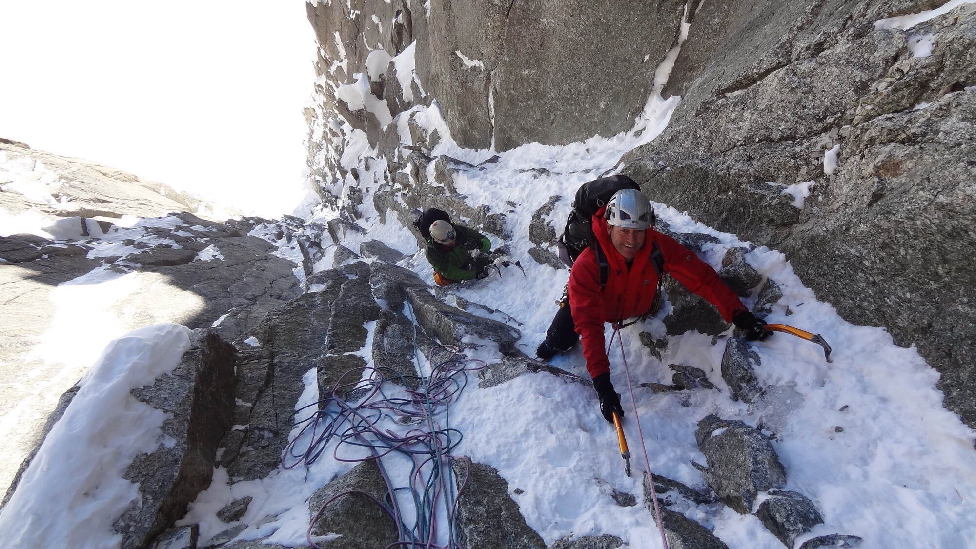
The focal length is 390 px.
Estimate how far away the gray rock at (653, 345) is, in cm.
420.3
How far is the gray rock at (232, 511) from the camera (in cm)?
302.5
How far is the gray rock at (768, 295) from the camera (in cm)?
346.7
